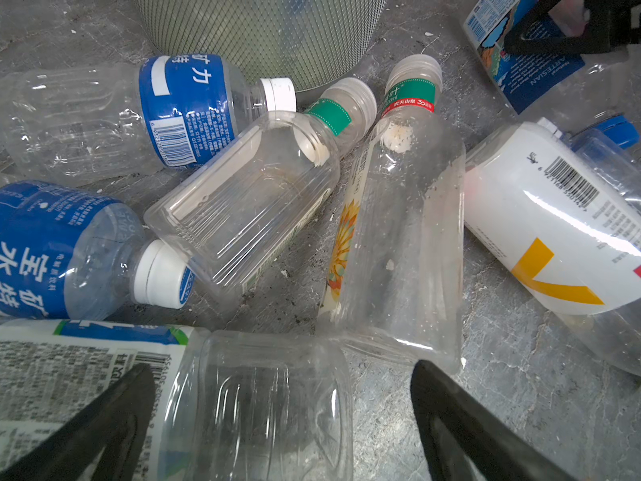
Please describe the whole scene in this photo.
Several plastic bottles lie on their sides on a gray, scuffed surface, some with blue or white labels and others mostly clear. A metal mesh container stands at the top of the view. Dark gripper fingers reach in from the bottom edge.
What horizontal-and-vertical displacement aligns the gripper with the white printed label seen at (80, 385)? Reply in plain English.
Along its own axes, the gripper should go toward the white printed label seen at (80, 385) by 72 millimeters left and 3 millimeters down.
At what distance from the camera does the white printed label seen at (80, 385) appear? Reply in plain English.
The camera sees the white printed label seen at (80, 385) at a depth of 96 millimeters.
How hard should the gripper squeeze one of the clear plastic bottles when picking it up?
Gently, so it doesn't crush
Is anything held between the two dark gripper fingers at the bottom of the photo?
No, the gripper doesn't appear to be holding anything.
